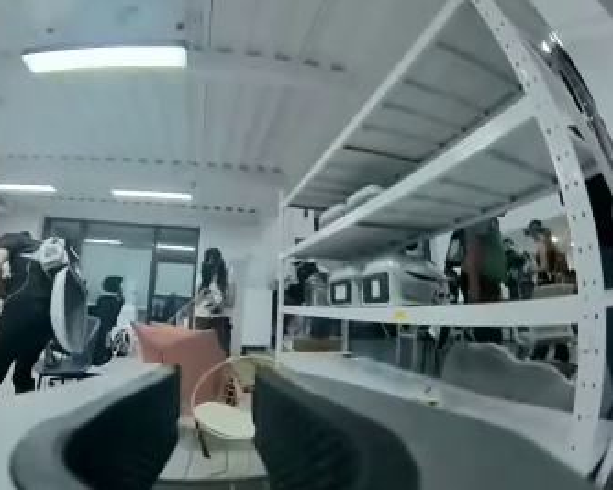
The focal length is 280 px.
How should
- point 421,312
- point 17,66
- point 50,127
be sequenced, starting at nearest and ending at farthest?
point 421,312 → point 17,66 → point 50,127

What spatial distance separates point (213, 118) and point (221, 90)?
417 mm

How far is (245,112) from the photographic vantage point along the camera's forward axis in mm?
2502

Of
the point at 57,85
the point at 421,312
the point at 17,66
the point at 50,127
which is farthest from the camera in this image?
the point at 50,127

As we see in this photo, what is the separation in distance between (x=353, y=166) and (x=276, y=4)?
1.16 metres

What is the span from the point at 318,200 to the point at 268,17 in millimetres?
1359

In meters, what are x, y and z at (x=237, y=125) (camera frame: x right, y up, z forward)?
(-0.673, 1.262, 2.686)

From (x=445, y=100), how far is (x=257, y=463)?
2.12 m

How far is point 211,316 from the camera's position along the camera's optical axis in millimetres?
2438

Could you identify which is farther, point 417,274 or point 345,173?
point 345,173

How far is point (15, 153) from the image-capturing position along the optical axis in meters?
2.27

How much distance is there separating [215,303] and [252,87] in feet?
6.55

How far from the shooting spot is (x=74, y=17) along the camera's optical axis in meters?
1.06

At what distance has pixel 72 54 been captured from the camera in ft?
3.45

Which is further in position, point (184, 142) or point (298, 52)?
point (184, 142)

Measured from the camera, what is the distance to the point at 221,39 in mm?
1621

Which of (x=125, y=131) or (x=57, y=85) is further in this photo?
(x=125, y=131)

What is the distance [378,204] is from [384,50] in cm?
159.4

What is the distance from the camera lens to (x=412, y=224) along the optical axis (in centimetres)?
143.4

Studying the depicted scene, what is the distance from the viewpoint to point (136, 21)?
1280mm

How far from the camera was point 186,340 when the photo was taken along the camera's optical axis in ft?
4.79

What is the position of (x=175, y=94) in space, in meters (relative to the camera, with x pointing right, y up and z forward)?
(-1.113, 1.381, 2.078)

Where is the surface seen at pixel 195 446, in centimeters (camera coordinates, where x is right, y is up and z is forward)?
(-64.3, -137.2, 152.1)
